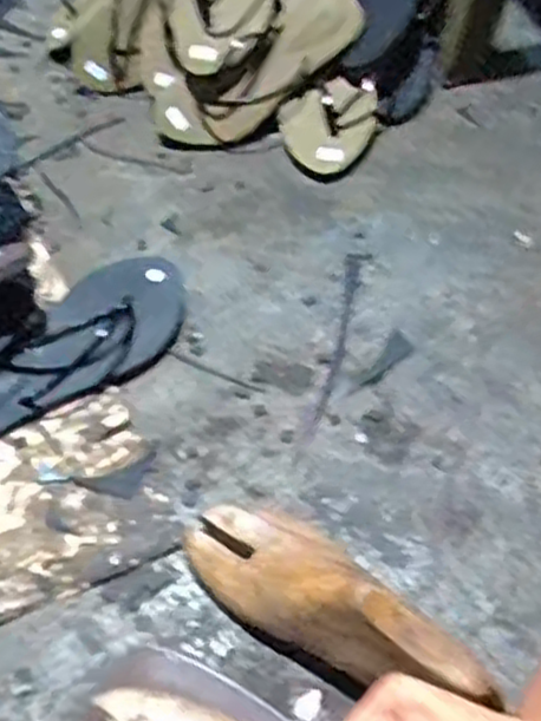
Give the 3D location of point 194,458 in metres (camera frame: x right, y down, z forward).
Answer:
(-0.062, 0.080, 0.706)

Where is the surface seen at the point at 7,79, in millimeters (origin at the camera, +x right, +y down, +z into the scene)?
(-323, -345, 1032)

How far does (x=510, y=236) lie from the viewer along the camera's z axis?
834 mm

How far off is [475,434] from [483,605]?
0.140m

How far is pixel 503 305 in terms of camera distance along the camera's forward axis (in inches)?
30.90

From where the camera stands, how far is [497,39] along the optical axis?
970 mm

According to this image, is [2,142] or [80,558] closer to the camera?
[80,558]

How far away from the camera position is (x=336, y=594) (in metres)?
0.550

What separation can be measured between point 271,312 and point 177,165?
0.230 metres

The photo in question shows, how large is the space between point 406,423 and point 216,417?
6.22 inches

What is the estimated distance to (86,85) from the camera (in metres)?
1.012

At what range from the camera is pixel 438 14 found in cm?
94.1

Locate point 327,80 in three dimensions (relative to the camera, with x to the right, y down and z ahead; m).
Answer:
(0.061, -0.296, 0.902)

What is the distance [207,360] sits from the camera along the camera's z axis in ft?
2.519

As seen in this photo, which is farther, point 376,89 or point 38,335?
point 376,89

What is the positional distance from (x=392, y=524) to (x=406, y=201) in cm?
35.6

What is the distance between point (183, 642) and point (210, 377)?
0.233 m

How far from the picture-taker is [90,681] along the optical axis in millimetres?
602

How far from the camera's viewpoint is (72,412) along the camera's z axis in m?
0.726

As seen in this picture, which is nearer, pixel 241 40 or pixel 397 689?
pixel 397 689

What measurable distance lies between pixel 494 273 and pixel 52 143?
0.514 metres

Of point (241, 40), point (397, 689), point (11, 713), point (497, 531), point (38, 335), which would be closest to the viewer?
point (397, 689)

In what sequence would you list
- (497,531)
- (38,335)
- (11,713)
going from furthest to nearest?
(38,335) > (497,531) > (11,713)
